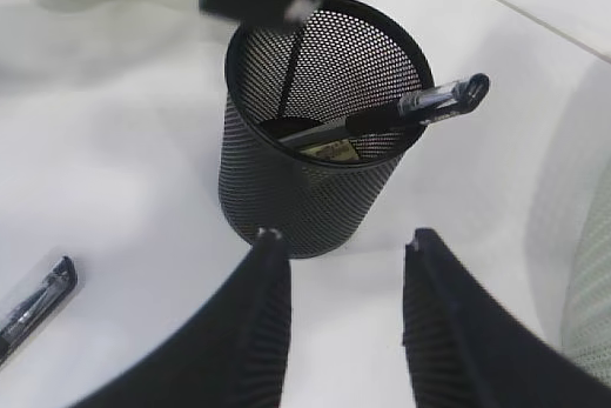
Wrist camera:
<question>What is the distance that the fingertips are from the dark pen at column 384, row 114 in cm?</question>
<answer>10.9 cm</answer>
